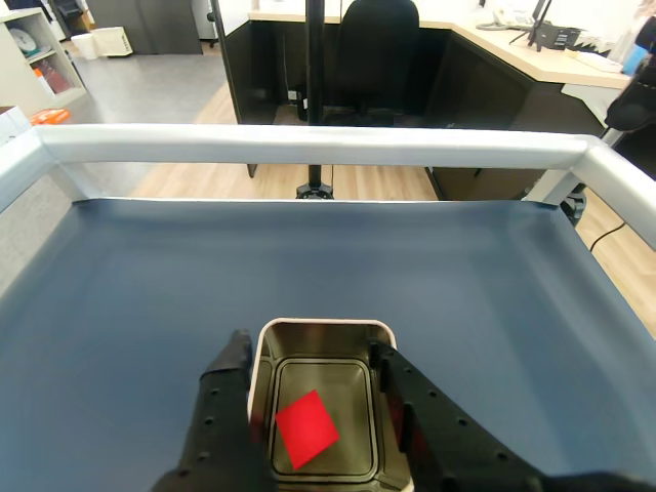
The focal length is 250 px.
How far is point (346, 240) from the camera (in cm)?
31.5
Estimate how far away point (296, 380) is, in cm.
21.2
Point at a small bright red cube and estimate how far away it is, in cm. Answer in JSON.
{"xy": [305, 425], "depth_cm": 17.8}
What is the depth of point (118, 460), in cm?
19.0
